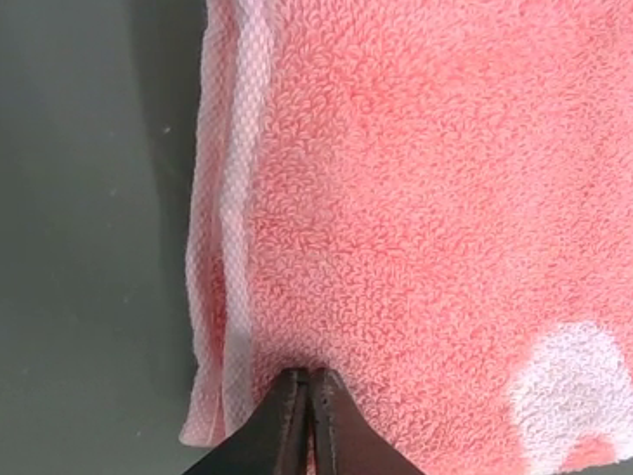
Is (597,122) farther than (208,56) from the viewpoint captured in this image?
Yes

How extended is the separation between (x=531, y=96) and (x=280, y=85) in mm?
52

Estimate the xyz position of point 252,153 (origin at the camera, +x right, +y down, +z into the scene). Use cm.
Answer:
(-1.2, -1.5, 12.5)

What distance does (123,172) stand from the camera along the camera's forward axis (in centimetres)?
13.6

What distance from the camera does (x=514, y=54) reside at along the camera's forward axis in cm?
13.7

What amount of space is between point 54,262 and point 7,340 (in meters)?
0.019

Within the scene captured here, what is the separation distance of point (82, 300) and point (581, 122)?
4.35 inches

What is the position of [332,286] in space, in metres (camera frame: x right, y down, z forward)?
(0.003, 0.010, 0.134)

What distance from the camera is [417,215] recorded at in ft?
0.453

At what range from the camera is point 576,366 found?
0.154 metres

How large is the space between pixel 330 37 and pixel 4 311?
8.3 cm

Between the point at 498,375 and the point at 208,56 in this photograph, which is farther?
the point at 498,375

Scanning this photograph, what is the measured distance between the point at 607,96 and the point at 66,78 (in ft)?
0.358

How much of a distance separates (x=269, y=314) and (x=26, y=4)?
0.072 metres

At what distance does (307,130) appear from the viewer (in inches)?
5.07

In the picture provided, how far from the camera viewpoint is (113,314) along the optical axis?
14.1 centimetres

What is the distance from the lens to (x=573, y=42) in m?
0.140

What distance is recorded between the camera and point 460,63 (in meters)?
0.135

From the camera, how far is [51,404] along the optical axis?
140 millimetres

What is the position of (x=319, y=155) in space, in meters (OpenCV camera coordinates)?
(0.001, -0.015, 0.130)
